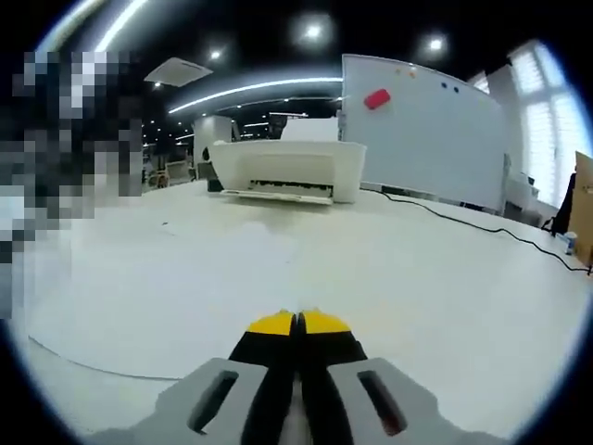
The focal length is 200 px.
Prompt: Find the depth of pixel (294, 267). I need it in cm. Tell me briefly.
Response: About 18.7 cm from the camera.

Prompt: Estimate the camera's range to pixel (453, 259). I need it in cm. Tell me briefly.
Response: Depth: 19.5 cm.

Prompt: Is the printer at (289, 169) less than 30 cm out from the lens? Yes or no?
Response: No

Prompt: Please estimate how far the printer at (289, 169) lies from pixel (321, 60). I need it in cm. Tell me briefly.
Response: Around 341.4 cm.

Prompt: Measure pixel (447, 167) to pixel (453, 259), straight line. I need it in cm. Tell me briefly.
Response: Straight line: 69.0 cm.

Prompt: I need the actual distance from pixel (440, 187) to pixel (264, 67), not the on-screen one. I need it in cm. Tell me briefly.
Response: 360.8 cm

Prompt: What distance is pixel (440, 187) from the camera at, in cm? Tell me briefly.
Response: Pixel (440, 187) sits about 67.1 cm away.

Prompt: Distance from camera: which is greater, pixel (330, 213) or pixel (264, 67)? Tell me briefly.
Response: Pixel (264, 67) is further.

